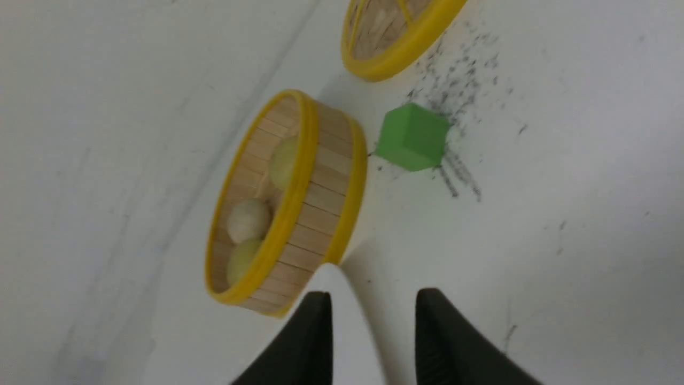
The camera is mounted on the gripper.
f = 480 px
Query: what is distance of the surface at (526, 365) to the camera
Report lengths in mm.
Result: Around 223 millimeters.
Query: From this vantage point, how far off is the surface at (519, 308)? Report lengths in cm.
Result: Depth: 23.8 centimeters.
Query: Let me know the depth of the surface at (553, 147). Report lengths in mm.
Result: Approximately 255 millimeters.
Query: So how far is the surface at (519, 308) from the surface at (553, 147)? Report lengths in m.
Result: Looks like 0.086 meters.
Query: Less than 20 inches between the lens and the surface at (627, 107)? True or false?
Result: True
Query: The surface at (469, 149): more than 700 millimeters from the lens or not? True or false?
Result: False
